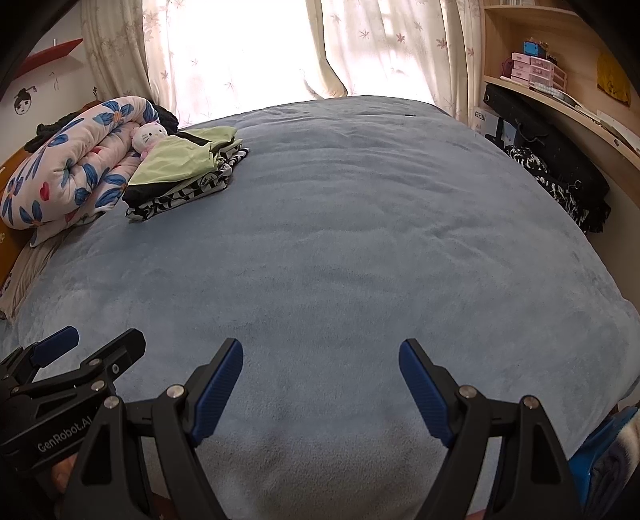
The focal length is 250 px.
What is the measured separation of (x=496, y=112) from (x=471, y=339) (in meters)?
1.25

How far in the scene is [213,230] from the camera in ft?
1.35

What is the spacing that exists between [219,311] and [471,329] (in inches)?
12.13

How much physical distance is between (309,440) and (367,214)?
1.108 feet

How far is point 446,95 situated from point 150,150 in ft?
4.83

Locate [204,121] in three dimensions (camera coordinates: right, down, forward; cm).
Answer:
(-67.1, -88.5, 108.5)

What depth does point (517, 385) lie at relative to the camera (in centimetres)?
18.0

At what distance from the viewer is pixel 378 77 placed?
0.97m

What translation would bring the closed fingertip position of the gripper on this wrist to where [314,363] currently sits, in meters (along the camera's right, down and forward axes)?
(-0.008, 0.054, 0.110)

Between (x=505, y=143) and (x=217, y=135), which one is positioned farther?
(x=505, y=143)

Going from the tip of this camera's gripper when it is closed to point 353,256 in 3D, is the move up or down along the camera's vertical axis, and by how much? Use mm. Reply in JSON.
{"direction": "up", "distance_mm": 62}

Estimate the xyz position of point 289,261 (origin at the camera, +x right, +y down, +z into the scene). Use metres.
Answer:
(-0.044, -0.020, 0.338)

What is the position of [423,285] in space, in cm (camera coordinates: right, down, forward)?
(12.9, 1.2, 29.0)

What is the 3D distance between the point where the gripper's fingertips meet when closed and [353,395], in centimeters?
12.0

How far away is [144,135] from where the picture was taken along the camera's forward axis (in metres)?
0.67

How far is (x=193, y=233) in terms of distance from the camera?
413 millimetres

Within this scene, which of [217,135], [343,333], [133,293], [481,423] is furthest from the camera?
[217,135]

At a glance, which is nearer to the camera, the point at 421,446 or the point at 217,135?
the point at 421,446

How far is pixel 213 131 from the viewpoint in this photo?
58.8 cm

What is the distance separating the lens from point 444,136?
624 millimetres

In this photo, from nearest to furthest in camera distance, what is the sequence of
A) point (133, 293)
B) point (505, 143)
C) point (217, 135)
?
point (133, 293), point (217, 135), point (505, 143)

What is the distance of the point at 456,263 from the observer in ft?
1.01

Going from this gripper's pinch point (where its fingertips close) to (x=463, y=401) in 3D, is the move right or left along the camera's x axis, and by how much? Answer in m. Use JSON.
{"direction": "right", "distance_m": 0.049}

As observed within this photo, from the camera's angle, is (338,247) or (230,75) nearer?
(338,247)

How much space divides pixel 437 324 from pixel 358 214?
8.84 inches

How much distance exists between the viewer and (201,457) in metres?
0.18

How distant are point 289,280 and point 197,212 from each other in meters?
0.30
